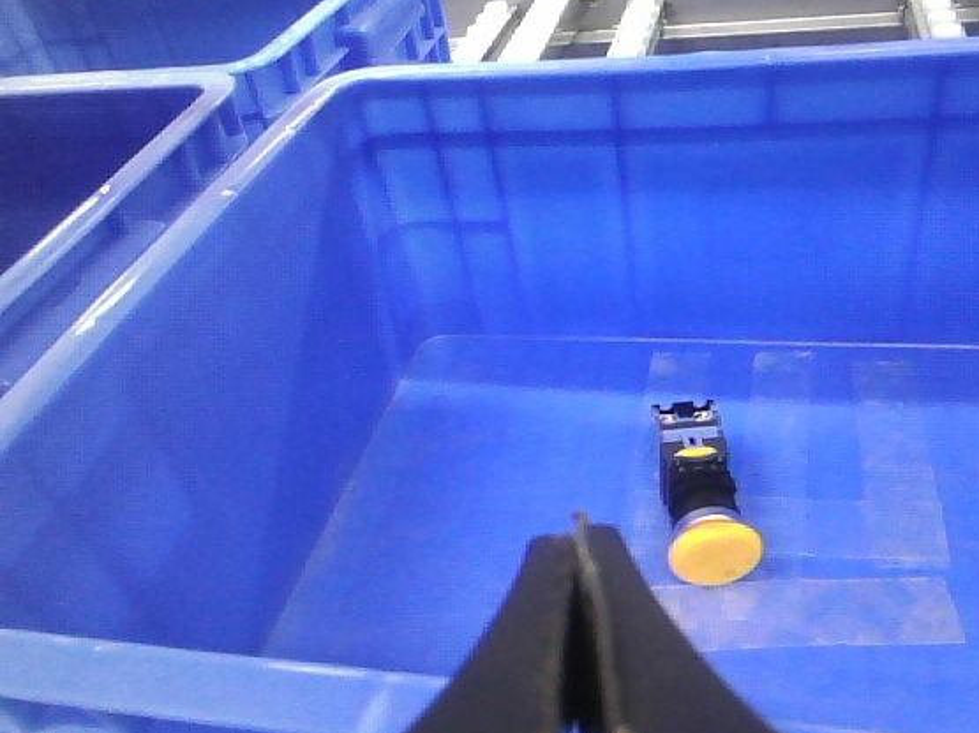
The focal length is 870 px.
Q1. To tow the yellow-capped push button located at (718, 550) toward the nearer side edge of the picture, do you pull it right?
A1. yes

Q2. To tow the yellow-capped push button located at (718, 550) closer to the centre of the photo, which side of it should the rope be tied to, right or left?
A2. left

